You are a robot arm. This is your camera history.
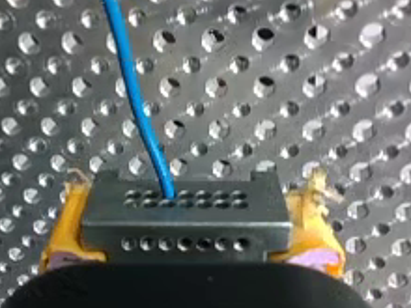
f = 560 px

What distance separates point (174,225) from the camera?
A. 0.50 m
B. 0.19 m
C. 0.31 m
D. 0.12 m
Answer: D. 0.12 m
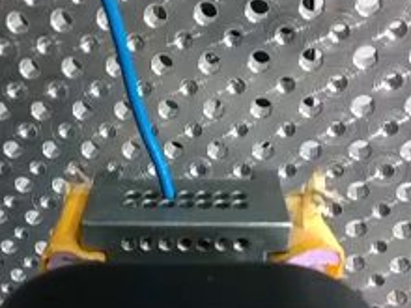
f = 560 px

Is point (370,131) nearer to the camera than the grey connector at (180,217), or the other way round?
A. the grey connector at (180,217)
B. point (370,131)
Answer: A. the grey connector at (180,217)
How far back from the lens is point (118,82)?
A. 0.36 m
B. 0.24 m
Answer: B. 0.24 m
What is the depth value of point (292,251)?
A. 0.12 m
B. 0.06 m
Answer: A. 0.12 m
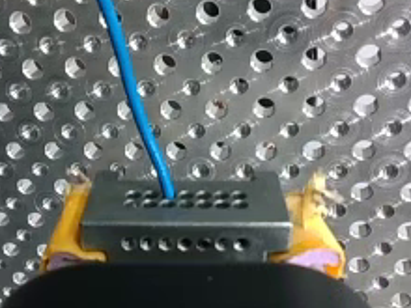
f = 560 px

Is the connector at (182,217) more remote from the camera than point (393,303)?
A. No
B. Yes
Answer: A. No
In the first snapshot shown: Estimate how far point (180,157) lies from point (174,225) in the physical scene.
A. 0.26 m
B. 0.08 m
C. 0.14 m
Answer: C. 0.14 m
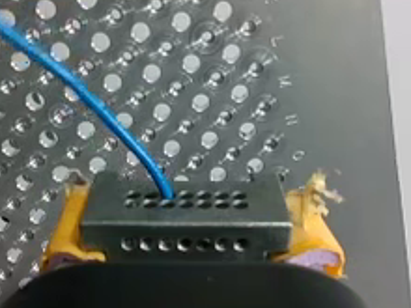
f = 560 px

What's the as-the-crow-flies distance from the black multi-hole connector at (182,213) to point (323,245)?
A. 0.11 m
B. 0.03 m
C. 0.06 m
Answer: B. 0.03 m
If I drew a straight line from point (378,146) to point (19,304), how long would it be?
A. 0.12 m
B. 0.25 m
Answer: B. 0.25 m
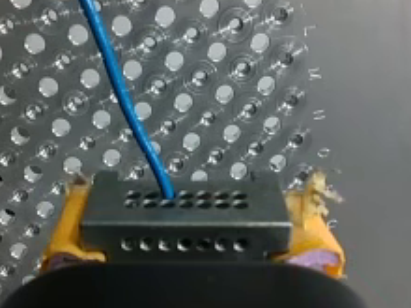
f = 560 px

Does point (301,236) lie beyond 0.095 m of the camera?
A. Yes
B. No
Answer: A. Yes
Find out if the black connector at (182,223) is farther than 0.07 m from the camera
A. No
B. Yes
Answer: B. Yes
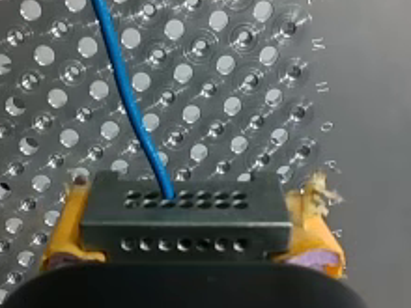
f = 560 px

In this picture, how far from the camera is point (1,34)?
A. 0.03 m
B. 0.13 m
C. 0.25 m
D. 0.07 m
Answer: C. 0.25 m
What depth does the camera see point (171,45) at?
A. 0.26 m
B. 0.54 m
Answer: A. 0.26 m
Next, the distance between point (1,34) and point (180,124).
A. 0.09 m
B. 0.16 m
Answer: A. 0.09 m
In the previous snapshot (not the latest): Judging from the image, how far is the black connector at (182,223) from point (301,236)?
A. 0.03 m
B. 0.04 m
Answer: A. 0.03 m
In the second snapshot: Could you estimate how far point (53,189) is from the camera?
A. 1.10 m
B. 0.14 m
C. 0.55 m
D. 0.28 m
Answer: D. 0.28 m
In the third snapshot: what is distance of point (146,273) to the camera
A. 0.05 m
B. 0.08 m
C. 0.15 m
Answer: B. 0.08 m
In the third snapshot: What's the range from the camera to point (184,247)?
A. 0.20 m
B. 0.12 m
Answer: B. 0.12 m
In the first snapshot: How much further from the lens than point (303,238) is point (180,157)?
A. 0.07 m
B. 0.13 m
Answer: B. 0.13 m
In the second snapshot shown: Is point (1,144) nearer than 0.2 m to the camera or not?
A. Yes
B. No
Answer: B. No
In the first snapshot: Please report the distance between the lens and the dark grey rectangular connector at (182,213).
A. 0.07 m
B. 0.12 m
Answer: B. 0.12 m
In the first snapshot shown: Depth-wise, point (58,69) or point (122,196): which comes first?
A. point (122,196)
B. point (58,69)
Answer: A. point (122,196)
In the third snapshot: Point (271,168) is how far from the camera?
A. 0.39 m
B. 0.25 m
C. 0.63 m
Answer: B. 0.25 m
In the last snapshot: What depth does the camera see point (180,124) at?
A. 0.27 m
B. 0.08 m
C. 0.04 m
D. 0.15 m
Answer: A. 0.27 m
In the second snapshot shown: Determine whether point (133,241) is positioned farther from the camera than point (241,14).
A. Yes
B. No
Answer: B. No
